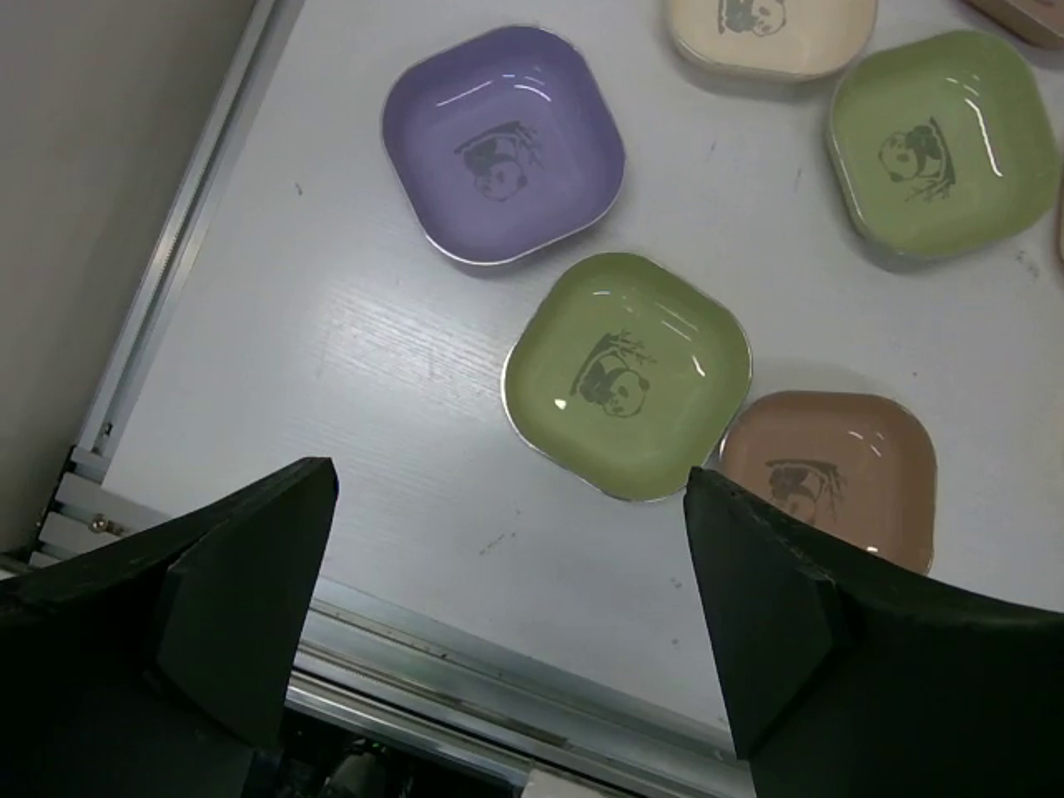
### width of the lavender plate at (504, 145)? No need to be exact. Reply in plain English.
Maybe 143mm.

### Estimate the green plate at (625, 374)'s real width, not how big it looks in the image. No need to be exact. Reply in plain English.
Best guess: 147mm.

